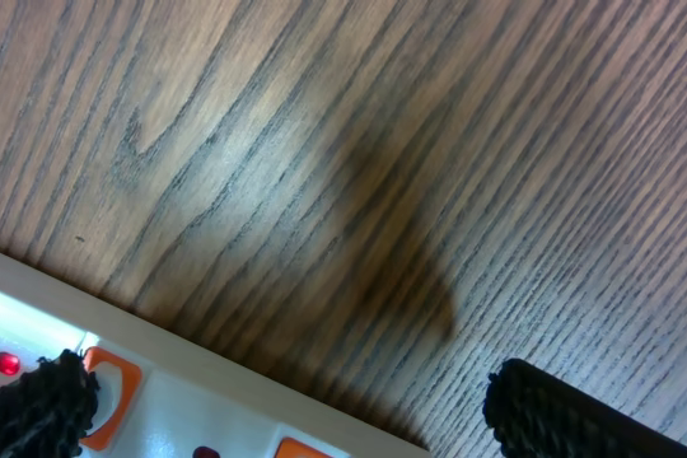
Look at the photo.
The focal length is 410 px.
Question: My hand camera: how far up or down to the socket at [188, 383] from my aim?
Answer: Moving 0.008 metres down aligns it.

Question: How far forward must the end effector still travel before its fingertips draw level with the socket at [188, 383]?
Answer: 0.006 metres or so.

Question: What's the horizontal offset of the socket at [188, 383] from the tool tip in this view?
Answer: 0.028 metres to the left, roughly.

